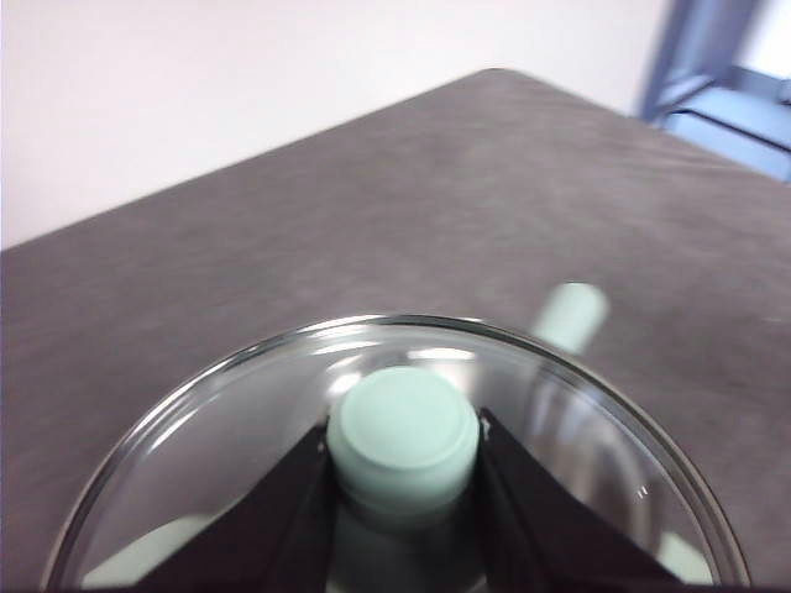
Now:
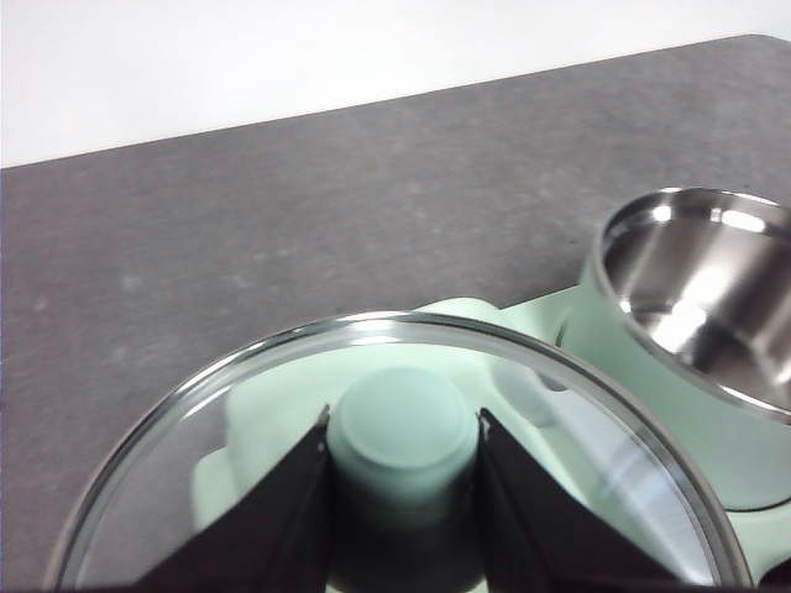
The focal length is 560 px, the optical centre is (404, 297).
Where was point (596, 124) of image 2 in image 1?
[349, 197]
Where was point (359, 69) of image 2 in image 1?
[55, 189]
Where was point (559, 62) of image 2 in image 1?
[303, 132]
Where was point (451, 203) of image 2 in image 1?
[192, 334]
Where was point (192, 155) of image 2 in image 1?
out of view
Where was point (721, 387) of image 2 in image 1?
out of view
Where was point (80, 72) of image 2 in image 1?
out of view
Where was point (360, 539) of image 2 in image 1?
moved
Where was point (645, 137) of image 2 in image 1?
[400, 203]
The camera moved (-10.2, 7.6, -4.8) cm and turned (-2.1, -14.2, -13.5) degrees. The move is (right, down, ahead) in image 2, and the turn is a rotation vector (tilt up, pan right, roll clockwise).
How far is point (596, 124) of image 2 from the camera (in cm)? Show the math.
In image 1: (349, 197)
Lens distortion: small
Corrected for the turn = (349, 197) rotated by (2.1, 14.2, 13.5) degrees = (515, 181)
Disparity in x = 515 − 596 = -81 px
Pixels from centre = 515 − 404 = 111 px
Depth = (focal length × move right − pixels from centre × move ahead) ÷ disparity = (560 × (-10.2) − 111 × (-4.8)) ÷ (-81) = (-5712 − (-532.8)) ÷ (-81) = -5179.2 ÷ (-81) = 63.9 cm
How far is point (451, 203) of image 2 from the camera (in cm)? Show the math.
In image 1: (192, 334)
Lens distortion: small
Corrected for the turn = (192, 334) rotated by (2.1, 14.2, 13.5) degrees = (339, 280)
Disparity in x = 339 − 451 = -112 px
Pixels from centre = 339 − 404 = -65 px
Depth = (focal length × move right − pixels from centre × move ahead) ÷ disparity = (560 × (-10.2) − (-65) × (-4.8)) ÷ (-112) = (-5712 − 312) ÷ (-112) = -6024 ÷ (-112) = 53.8 cm
